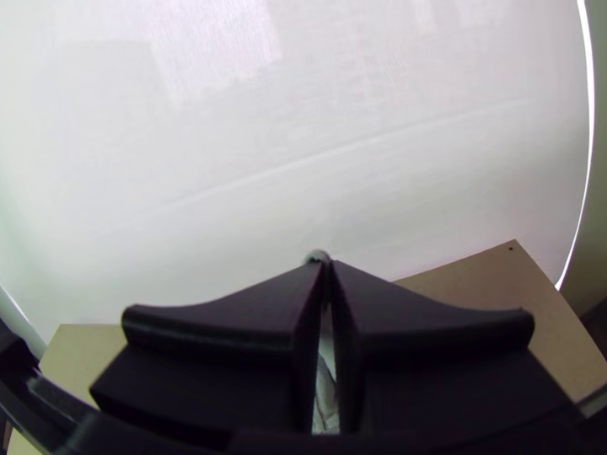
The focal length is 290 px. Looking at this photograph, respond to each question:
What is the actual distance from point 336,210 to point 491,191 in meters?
0.263

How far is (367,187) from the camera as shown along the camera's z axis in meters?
0.403

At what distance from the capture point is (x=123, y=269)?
0.500 meters

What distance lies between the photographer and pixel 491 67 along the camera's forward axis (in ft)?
0.982

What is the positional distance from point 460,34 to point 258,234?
418 mm

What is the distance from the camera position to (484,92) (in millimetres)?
320

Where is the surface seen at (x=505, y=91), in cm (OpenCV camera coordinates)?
(29.8, -19.4, 31.6)

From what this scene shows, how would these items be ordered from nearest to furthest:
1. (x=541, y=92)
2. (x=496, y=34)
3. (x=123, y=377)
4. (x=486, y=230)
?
(x=123, y=377), (x=496, y=34), (x=541, y=92), (x=486, y=230)

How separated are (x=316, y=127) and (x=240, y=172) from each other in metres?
0.122

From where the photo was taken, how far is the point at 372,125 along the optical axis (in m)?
0.356

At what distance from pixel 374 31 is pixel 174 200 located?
37.4 centimetres

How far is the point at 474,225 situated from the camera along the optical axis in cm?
43.5

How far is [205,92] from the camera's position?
335 mm

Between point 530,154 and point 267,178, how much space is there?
0.435 metres

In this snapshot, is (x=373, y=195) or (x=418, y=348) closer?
(x=418, y=348)

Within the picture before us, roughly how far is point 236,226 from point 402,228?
0.845ft

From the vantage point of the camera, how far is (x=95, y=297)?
1.832 ft

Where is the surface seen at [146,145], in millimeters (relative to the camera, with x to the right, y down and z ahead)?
(-237, -114, 373)

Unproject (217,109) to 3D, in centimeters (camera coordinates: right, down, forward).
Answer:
(-11.7, -15.2, 34.7)

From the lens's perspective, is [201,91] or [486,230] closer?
[201,91]

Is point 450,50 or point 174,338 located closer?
point 174,338

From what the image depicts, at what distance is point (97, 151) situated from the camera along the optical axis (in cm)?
37.6

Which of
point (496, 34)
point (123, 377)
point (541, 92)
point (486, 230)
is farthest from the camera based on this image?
point (486, 230)
